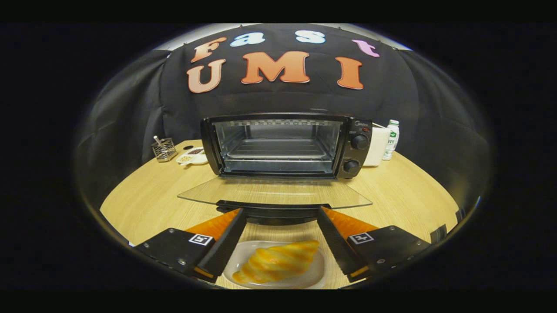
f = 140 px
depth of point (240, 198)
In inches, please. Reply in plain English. Seen from the camera, point (240, 198) lies at a depth of 12.5 in.
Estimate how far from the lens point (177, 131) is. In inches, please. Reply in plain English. The camera is separated from point (177, 131) by 32.5 in.
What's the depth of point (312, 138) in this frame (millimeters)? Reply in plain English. The distance from the camera to point (312, 138) is 514 mm.
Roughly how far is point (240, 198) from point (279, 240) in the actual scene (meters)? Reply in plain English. The vector from point (240, 198) to point (279, 240) has a length of 0.148 m.
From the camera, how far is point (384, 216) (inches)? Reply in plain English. In camera coordinates, point (384, 216) has a depth of 9.9 in.
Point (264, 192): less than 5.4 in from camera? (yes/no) no
